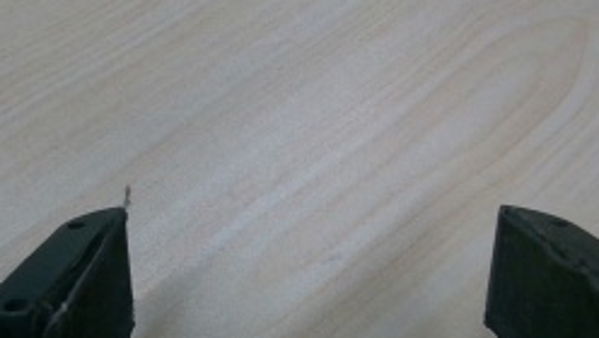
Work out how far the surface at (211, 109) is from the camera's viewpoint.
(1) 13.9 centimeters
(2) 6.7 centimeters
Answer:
1
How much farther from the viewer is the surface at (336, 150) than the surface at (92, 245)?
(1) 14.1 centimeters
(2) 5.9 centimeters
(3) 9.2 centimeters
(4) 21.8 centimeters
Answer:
2
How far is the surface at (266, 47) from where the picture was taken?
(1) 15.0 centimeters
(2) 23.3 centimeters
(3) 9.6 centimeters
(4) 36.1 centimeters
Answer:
1
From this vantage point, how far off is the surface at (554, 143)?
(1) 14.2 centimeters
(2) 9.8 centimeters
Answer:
1
